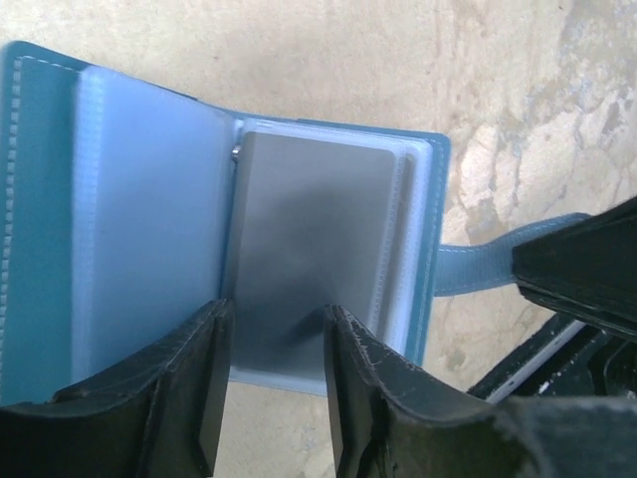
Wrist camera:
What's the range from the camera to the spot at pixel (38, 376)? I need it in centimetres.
10.1 cm.
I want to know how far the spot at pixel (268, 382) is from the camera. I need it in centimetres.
15.7 cm.
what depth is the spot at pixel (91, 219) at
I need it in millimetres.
103 mm.
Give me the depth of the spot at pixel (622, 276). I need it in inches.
4.9 in.
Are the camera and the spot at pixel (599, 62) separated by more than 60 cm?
No.
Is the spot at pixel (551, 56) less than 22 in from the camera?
Yes.
